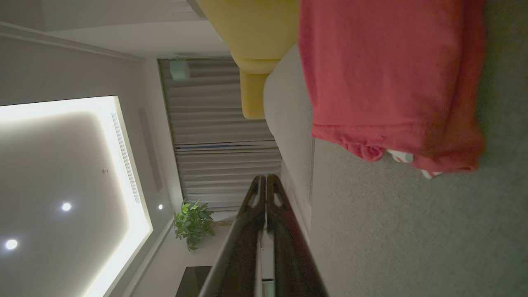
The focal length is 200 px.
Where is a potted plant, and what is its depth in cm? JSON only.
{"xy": [193, 225], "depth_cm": 338.7}
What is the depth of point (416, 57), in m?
0.107
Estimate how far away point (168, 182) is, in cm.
393.9
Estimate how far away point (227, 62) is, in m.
3.342
